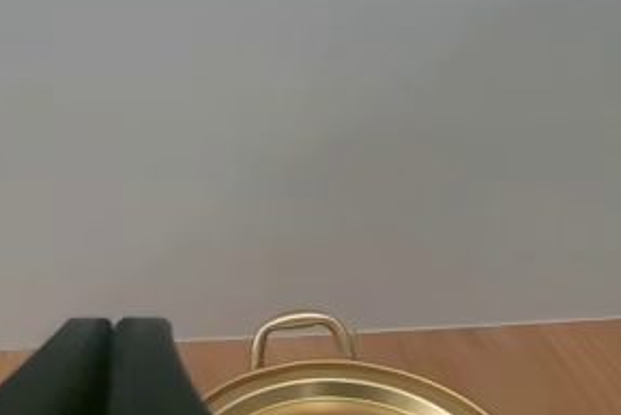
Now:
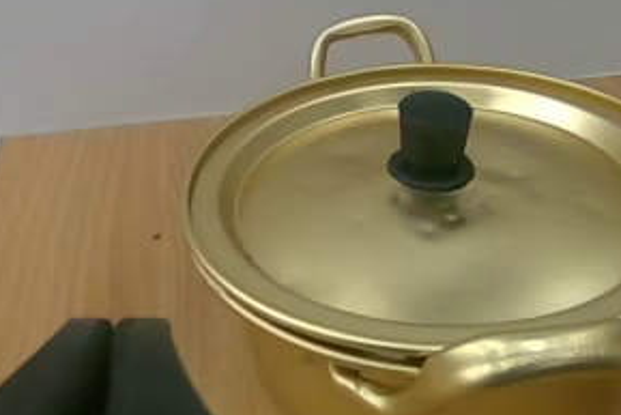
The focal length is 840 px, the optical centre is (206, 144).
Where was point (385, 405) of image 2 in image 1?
out of view
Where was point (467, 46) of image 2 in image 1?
[388, 297]
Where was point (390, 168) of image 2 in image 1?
out of view
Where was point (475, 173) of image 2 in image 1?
out of view
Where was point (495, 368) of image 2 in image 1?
out of view
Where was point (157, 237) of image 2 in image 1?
out of view
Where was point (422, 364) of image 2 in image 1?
out of view
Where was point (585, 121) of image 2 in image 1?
out of view
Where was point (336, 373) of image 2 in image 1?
out of view
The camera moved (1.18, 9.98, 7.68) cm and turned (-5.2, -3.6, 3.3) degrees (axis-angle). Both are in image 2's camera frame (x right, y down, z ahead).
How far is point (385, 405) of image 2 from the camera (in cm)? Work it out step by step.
Match in image 1: out of view, so can't triangulate
Depth ≈ 22.9 cm
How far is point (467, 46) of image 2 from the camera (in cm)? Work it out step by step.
Match in image 1: (388, 297)
Lens distortion: small
Without the rotation = (388, 297) rotated by (5.2, 3.6, -3.3) degrees = (448, 209)
Shift in y = 209 - 46 = 163 px
Pixels from centre = 209 - 144 = 65 px
Depth = (focal length × move down - pixels from centre × move ahead) / shift = (840 × 9.98 - 65 × 7.68) / 163 = (8383.2 - 499.2) / 163 = 7884 / 163 = 48.4 cm
